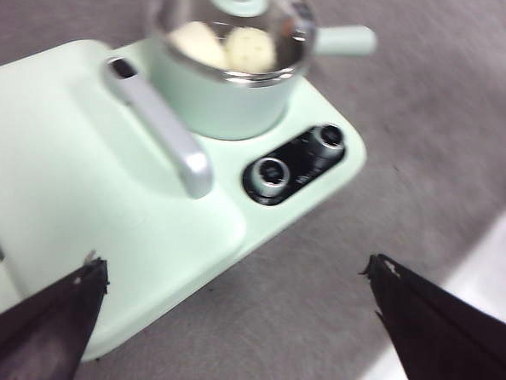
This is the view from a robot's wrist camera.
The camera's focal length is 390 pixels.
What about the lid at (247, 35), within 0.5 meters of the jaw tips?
yep
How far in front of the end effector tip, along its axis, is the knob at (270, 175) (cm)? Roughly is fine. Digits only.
23
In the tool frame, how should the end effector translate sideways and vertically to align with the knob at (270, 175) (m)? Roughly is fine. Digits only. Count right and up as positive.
[+0.03, -0.05]
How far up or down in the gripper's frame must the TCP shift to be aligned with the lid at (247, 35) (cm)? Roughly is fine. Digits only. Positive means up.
+7
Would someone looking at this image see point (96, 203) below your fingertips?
nope
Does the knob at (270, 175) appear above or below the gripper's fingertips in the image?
above
